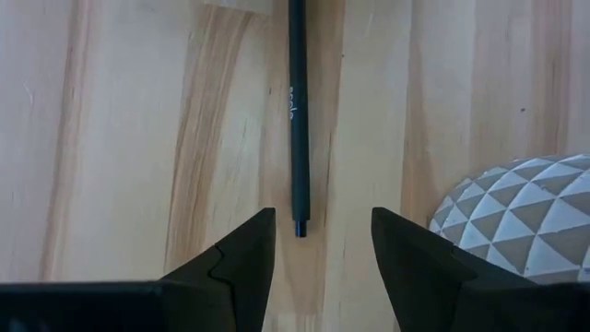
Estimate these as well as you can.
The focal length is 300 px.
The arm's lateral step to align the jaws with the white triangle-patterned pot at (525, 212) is 8.6 centimeters to the right.
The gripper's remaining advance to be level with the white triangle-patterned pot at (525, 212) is 1.5 centimeters.
